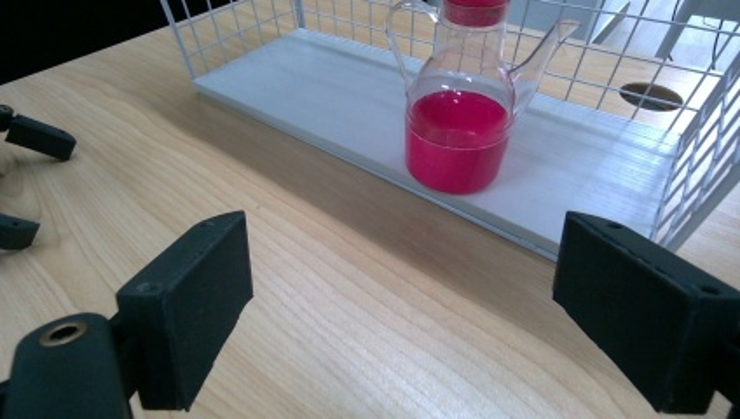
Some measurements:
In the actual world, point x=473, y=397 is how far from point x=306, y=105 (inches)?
around 9.9 inches
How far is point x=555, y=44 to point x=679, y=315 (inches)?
around 6.3 inches
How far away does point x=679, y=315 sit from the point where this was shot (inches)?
around 2.5 inches
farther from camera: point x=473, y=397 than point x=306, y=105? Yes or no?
no
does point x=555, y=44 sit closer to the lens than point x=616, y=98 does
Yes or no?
yes
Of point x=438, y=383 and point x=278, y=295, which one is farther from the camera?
point x=278, y=295
